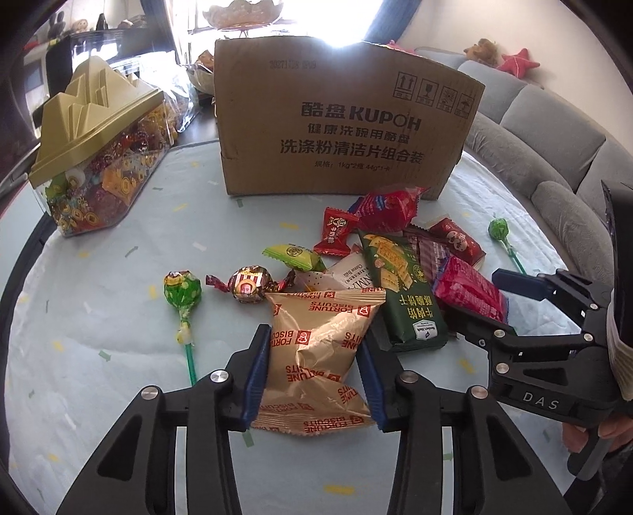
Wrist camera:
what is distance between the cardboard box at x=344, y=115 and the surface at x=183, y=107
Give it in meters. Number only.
0.414
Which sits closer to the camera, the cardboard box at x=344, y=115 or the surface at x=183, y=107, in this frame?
cardboard box at x=344, y=115
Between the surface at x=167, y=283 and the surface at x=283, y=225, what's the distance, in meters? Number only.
0.105
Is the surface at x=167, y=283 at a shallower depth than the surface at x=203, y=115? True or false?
True
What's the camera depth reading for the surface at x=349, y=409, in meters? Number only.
0.093
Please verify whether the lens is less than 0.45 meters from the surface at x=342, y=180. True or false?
True
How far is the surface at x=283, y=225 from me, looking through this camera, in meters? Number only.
0.201
